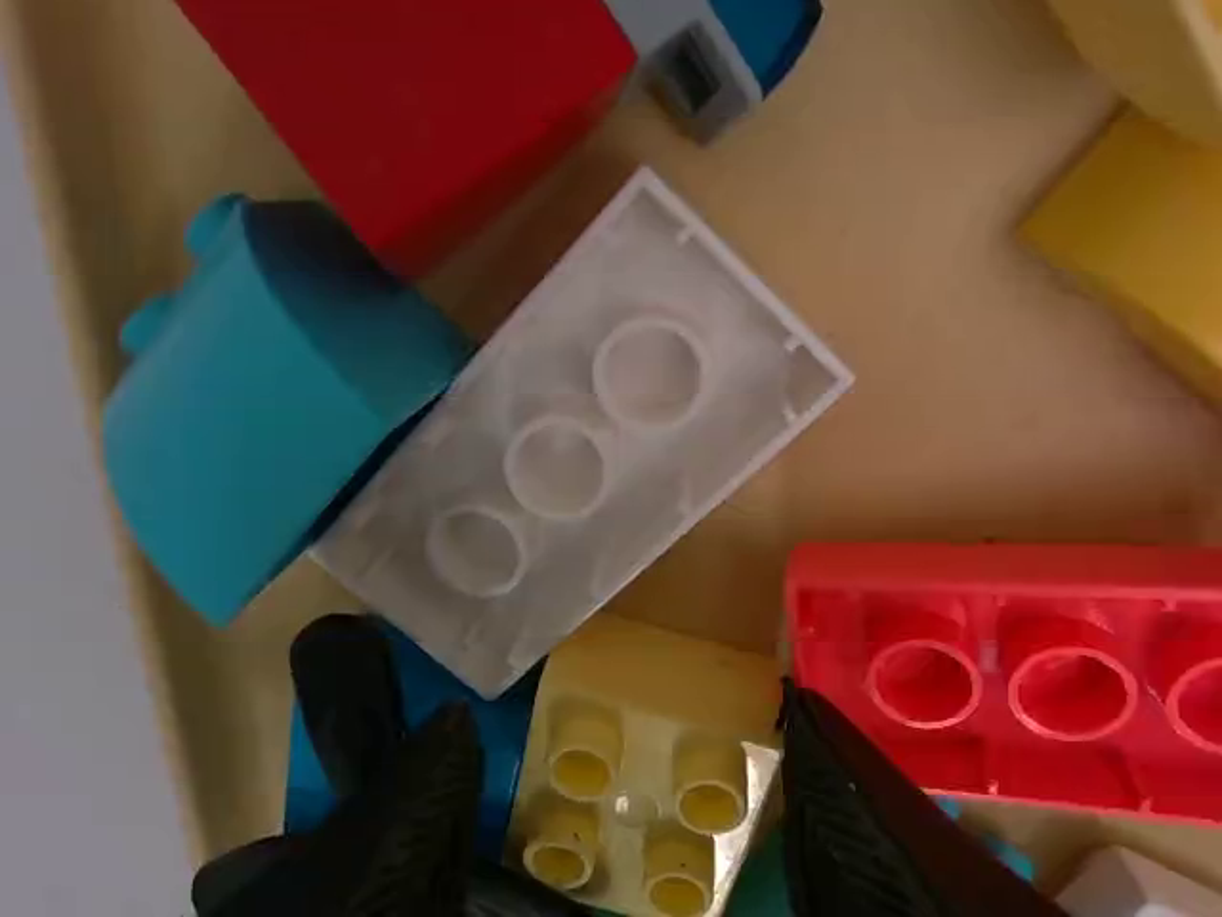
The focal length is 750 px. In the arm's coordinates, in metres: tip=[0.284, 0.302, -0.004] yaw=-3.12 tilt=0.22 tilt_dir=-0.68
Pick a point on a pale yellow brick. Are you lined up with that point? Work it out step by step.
Pale yellow brick: pixel (650, 698)
Spot straight below the gripper: (631, 736)
Offset right in the picture ≈ 0.002 m
Offset up in the picture ≈ 0.005 m
Picture right, in the arm's axes = (cos(yaw), sin(yaw)) = (cos(-3.12), sin(-3.12)) = (-1.000, -0.022)
Picture up, in the arm's axes = (-sin(yaw), cos(yaw)) = (0.022, -1.000)
Move = offset right · picture right + offset up · picture up = 0.002 · (-1.000, -0.022) + 0.005 · (0.022, -1.000) = (-0.002, -0.005) m
Target = tip + move = (0.284, 0.302) + (-0.002, -0.005) = (0.282, 0.297) m
Length of the move = √((-0.002)² + (-0.005)²) = 0.005 m
Lined up (within 0.02 m)? 0.005 < 0.02, so yes
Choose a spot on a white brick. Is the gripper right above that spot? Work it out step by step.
White brick: pixel (583, 430)
Spot straight below the gripper: (631, 736)
Offset right in the picture ≈ -0.005 m
Offset up in the picture ≈ 0.039 m
Picture right, in the arm's axes = (cos(yaw), sin(yaw)) = (cos(-3.12), sin(-3.12)) = (-1.000, -0.022)
Picture up, in the arm's axes = (-sin(yaw), cos(yaw)) = (0.022, -1.000)
Move = offset right · picture right + offset up · picture up = -0.005 · (-1.000, -0.022) + 0.039 · (0.022, -1.000) = (0.006, -0.039) m
Target = tip + move = (0.284, 0.302) + (0.006, -0.039) = (0.290, 0.263) m
Length of the move = √(0.006² + (-0.039)²) = 0.039 m
Lined up (within 0.02 m)? 0.039 ≥ 0.02, so no
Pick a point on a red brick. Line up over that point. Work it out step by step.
Red brick: pixel (1012, 669)
Spot straight below the gripper: (631, 736)
Offset right in the picture ≈ 0.046 m
Offset up in the picture ≈ 0.011 m
Picture right, in the arm's axes = (cos(yaw), sin(yaw)) = (cos(-3.12), sin(-3.12)) = (-1.000, -0.022)
Picture up, in the arm's axes = (-sin(yaw), cos(yaw)) = (0.022, -1.000)
Move = offset right · picture right + offset up · picture up = 0.046 · (-1.000, -0.022) + 0.011 · (0.022, -1.000) = (-0.046, -0.012) m
Target = tip + move = (0.284, 0.302) + (-0.046, -0.012) = (0.238, 0.290) m
Length of the move = √((-0.046)² + (-0.012)²) = 0.048 m
Lined up already (within 0.02 m)? 0.048 ≥ 0.02, so no
